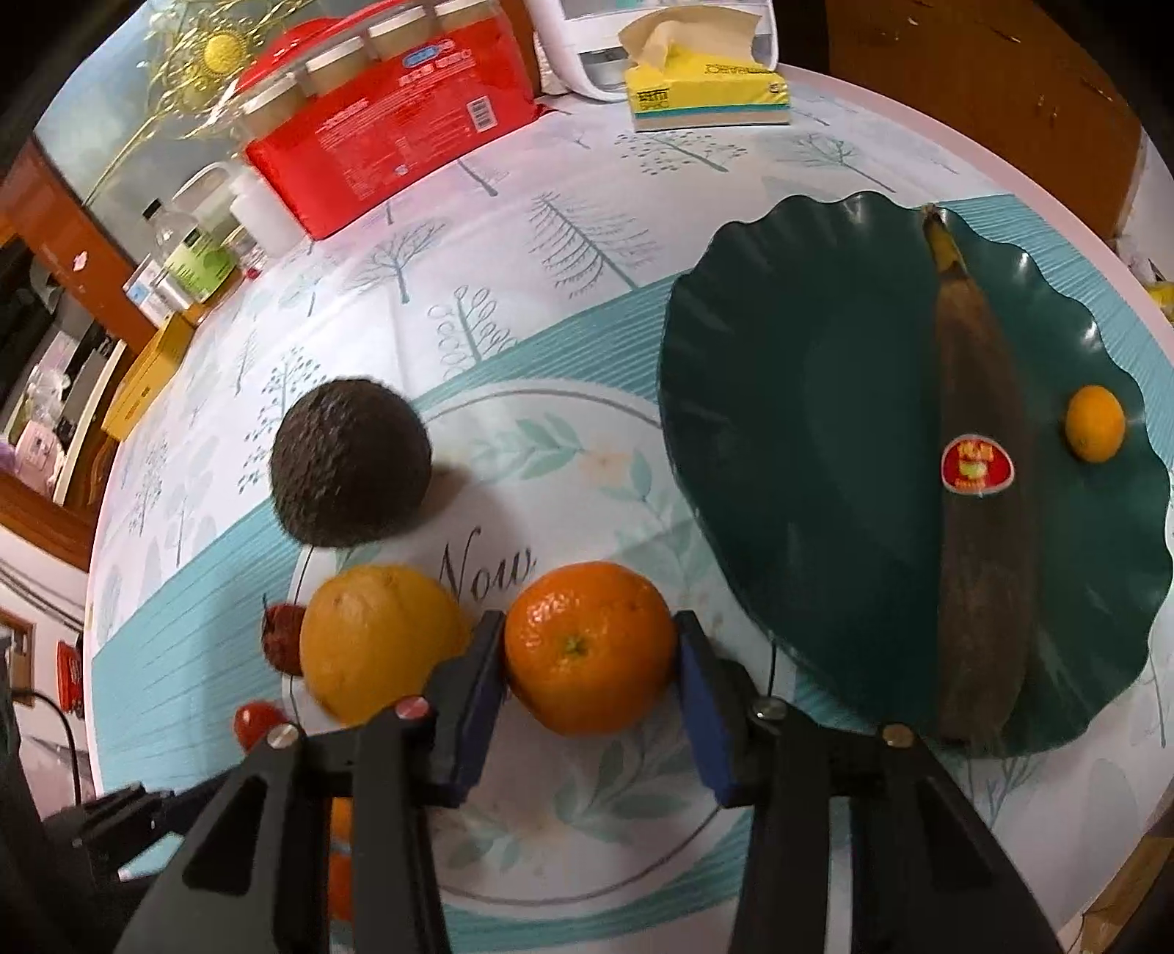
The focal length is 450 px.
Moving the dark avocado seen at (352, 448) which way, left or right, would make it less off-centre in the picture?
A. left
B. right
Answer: B
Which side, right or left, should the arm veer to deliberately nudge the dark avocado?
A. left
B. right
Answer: A
